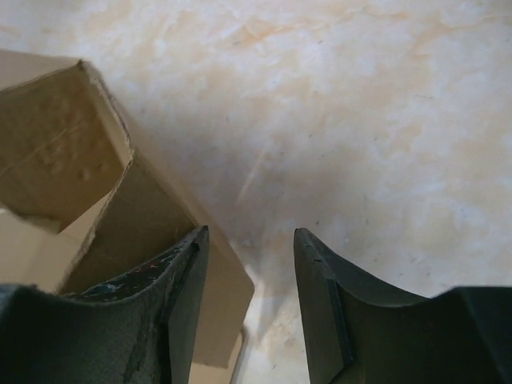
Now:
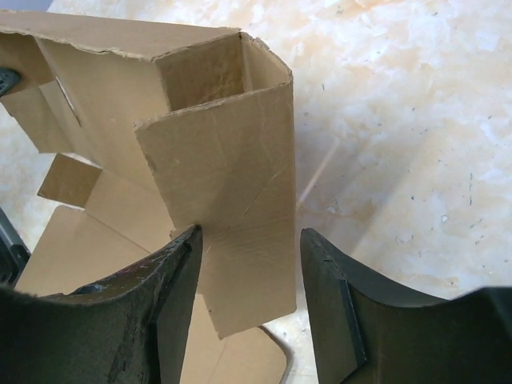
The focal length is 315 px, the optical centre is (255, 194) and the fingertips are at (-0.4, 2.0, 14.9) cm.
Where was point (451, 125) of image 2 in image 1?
[344, 149]
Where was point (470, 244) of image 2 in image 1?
[370, 262]
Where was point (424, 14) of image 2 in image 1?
[311, 43]
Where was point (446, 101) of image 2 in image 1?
[337, 126]
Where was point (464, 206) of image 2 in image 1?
[362, 227]
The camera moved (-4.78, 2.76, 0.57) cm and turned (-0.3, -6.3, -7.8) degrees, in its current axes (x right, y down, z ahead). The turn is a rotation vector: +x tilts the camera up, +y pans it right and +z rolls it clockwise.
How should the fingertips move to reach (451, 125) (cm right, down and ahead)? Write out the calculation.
In image 1: (344, 149)
Lens distortion: small
Corrected for the turn = (344, 149) rotated by (0.3, 6.3, 7.8) degrees = (388, 161)
Parallax in x = 388 − 451 = -63 px
Pixels from centre = 388 − 255 = 133 px
Depth = (focal length × move right − pixels from centre × move ahead) ÷ parallax = (315 × (-4.78) − 133 × 0.57) ÷ (-63) = (-1505.7 − 75.81) ÷ (-63) = -1581.51 ÷ (-63) = 25.1 cm
Right of the camera ≈ 15.8 cm
Down from the camera ≈ -5.6 cm
Offset = (right, down, depth) − fingertips = (15.8, -5.6, 25.1) − (-0.4, 2.0, 14.9) = (16.2, -7.6, 10.2) cm
Would the fingertips close on that exact spot? no
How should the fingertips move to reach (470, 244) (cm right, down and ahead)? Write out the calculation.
In image 1: (370, 262)
Lens distortion: small
Corrected for the turn = (370, 262) rotated by (0.3, 6.3, 7.8) degrees = (400, 281)
Parallax in x = 400 − 470 = -70 px
Pixels from centre = 400 − 255 = 145 px
Depth = (focal length × move right − pixels from centre × move ahead) ÷ parallax = (315 × (-4.78) − 145 × 0.57) ÷ (-70) = (-1505.7 − 82.65) ÷ (-70) = -1588.35 ÷ (-70) = 22.7 cm
Right of the camera ≈ 15.7 cm
Down from the camera ≈ 3.7 cm
Offset = (right, down, depth) − fingertips = (15.7, 3.7, 22.7) − (-0.4, 2.0, 14.9) = (16.1, 1.7, 7.8) cm
Would the fingertips close on that exact spot? no
